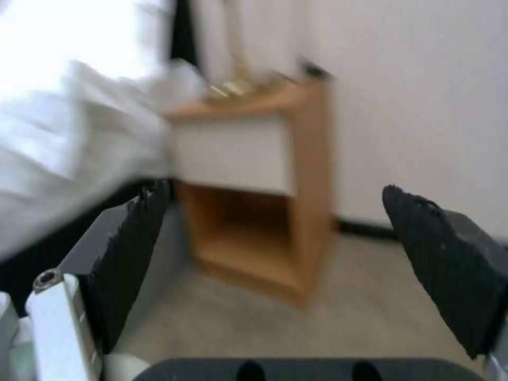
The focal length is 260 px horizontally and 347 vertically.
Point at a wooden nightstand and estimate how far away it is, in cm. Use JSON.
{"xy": [253, 159], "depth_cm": 60.5}
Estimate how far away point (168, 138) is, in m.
0.724
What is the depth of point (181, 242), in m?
0.915
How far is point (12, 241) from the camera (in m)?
0.482
